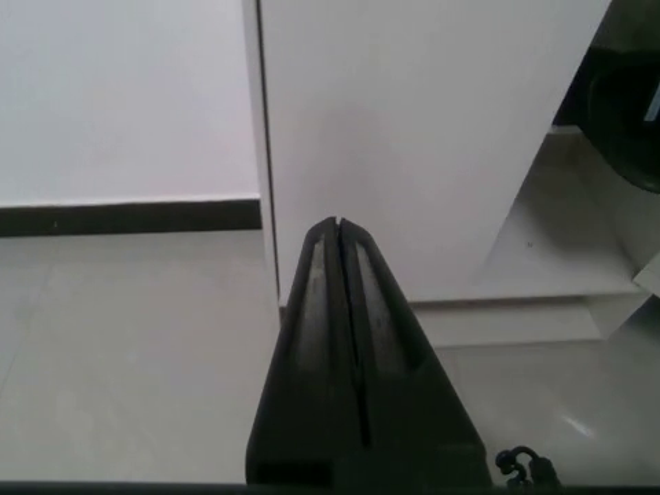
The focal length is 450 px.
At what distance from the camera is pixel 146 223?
57.5cm

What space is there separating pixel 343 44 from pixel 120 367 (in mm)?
416

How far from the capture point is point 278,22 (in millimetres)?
226

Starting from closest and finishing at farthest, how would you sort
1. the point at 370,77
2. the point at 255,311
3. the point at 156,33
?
the point at 370,77 < the point at 156,33 < the point at 255,311

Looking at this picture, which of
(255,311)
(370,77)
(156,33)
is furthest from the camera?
(255,311)

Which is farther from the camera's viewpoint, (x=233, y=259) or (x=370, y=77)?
(x=233, y=259)

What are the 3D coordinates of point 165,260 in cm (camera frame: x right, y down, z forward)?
(-21.4, 1.7, 56.5)

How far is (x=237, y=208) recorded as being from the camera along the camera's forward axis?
57.2 cm

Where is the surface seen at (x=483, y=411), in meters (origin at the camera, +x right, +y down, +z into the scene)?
(0.160, 0.173, 0.476)

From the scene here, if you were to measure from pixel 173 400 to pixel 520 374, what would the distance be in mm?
378

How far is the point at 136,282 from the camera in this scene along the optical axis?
0.543 metres

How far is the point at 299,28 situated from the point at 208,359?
0.372m

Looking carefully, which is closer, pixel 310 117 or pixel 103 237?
pixel 310 117

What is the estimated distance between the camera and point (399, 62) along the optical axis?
25.0cm

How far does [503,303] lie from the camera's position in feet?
1.741

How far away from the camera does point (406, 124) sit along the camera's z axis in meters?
0.280

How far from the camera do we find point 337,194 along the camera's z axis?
12.43 inches

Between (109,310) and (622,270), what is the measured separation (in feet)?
1.842

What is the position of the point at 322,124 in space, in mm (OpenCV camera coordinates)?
(-5, -75, 273)

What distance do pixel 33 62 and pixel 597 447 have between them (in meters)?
0.685

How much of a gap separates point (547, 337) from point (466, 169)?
304mm

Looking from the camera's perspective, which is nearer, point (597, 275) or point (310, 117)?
point (310, 117)

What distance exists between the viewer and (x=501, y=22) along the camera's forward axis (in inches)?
9.50
